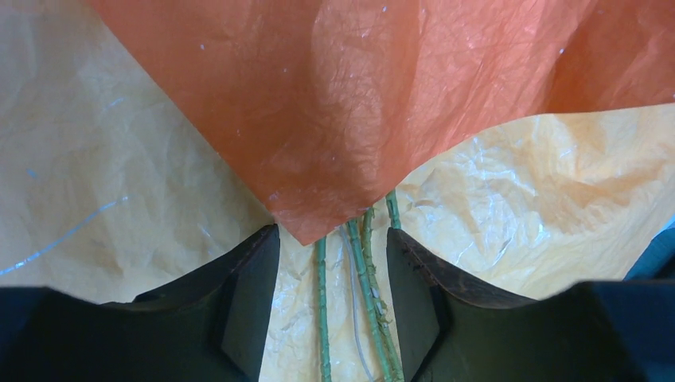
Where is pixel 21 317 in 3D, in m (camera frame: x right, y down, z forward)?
(-0.030, 0.012, 0.032)

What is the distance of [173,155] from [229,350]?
0.072 m

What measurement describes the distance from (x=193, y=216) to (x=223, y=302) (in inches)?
2.62

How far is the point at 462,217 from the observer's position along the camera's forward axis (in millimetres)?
195

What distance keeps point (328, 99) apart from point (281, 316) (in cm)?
10.9

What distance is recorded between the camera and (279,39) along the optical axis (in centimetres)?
12.0

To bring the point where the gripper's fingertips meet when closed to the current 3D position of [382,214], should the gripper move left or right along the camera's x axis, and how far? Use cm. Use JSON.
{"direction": "right", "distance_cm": 2.6}

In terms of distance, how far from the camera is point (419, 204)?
0.183m

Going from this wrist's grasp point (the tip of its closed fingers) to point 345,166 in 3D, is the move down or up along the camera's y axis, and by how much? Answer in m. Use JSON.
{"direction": "up", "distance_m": 0.029}

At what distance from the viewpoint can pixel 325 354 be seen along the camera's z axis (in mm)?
195

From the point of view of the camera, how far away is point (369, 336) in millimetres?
212

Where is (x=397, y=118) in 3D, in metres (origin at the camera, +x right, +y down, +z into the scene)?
(0.027, -0.032, 0.151)

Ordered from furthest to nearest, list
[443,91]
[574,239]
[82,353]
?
1. [574,239]
2. [443,91]
3. [82,353]

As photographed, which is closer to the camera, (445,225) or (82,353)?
(82,353)

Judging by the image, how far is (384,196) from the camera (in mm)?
164

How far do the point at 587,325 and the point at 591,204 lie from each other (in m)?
0.255

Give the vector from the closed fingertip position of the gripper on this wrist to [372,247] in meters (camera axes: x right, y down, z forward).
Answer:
(0.022, 0.011, 0.033)

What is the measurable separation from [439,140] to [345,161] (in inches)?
2.13

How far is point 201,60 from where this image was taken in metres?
0.112

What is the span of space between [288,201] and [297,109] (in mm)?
39

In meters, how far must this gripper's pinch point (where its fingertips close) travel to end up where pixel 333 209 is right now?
0.012

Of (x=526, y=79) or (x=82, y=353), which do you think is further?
(x=526, y=79)

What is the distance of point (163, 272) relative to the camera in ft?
0.448

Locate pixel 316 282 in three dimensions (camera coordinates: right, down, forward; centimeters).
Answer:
(-1.1, 4.6, 17.4)

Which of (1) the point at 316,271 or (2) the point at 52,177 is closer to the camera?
(2) the point at 52,177

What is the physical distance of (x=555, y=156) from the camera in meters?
0.206

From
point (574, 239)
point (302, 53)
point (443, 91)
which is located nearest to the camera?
point (302, 53)
